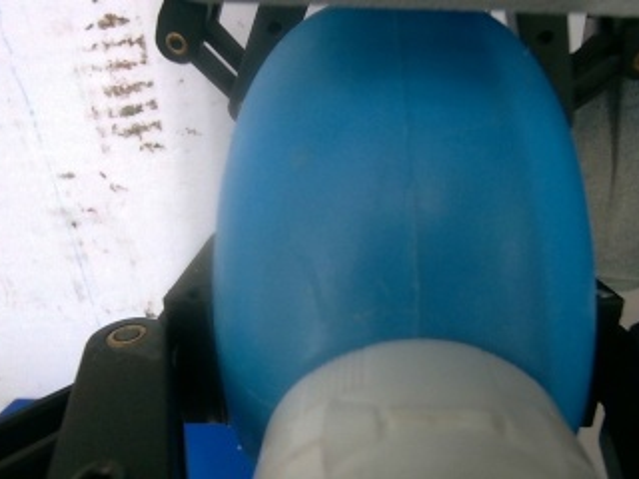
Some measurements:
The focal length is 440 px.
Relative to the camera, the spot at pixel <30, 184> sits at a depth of 0.270 m.
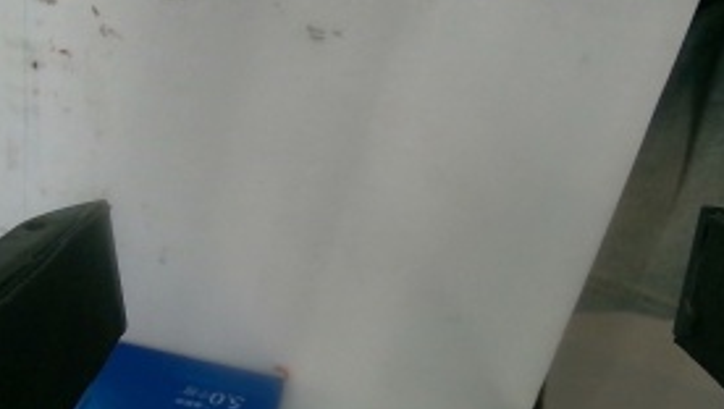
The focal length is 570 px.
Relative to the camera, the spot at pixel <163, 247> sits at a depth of 0.299 m.
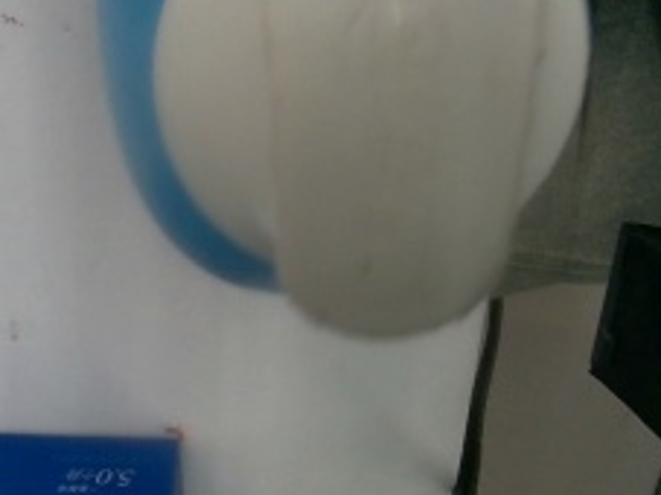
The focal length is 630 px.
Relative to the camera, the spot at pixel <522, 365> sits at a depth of 1.147 m.
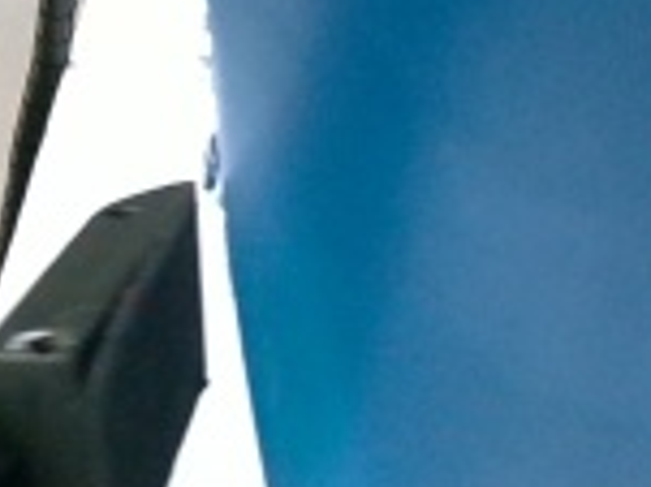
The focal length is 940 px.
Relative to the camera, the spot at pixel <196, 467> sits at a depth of 0.202 m.
